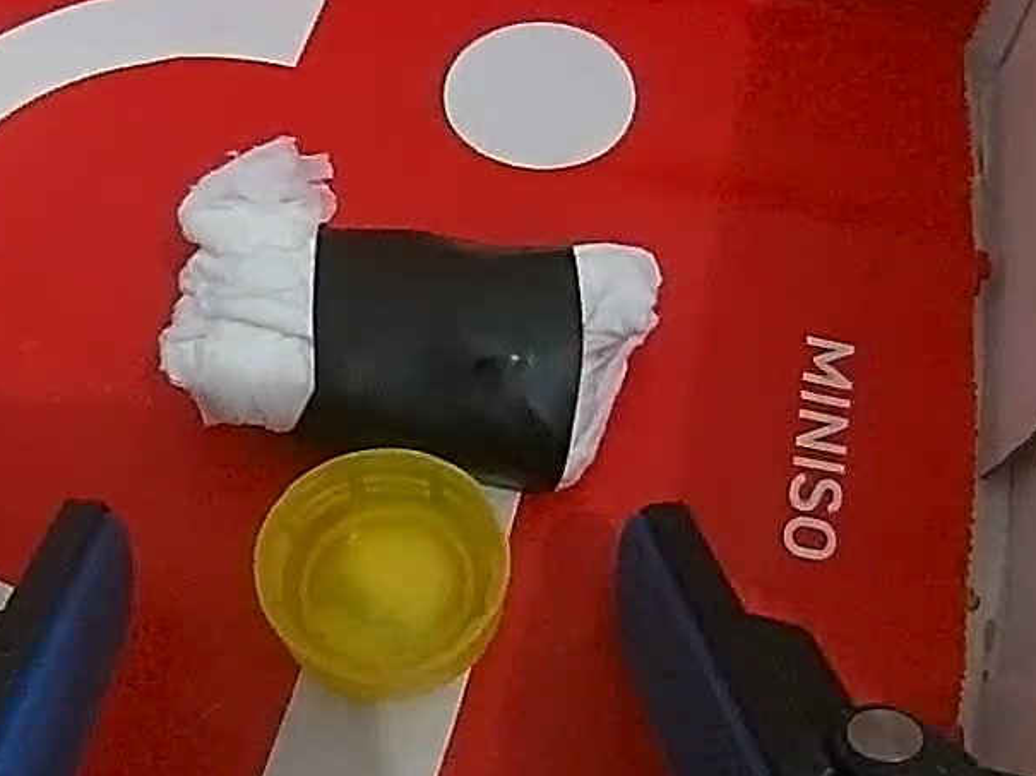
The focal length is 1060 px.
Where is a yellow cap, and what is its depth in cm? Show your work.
Location: (379, 566)
Endpoints: (275, 628), (495, 517)
Size in pixels = sqrt((495 - 275)^2 + (628 - 517)^2) = 246 px
Actual size: about 3.0 cm
Distance = focal length * actual size / size in pixels = 1060 * 3.0 / 246 = 12.9 cm
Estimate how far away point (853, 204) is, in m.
0.158
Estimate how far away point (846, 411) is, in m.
0.139
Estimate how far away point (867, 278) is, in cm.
15.1
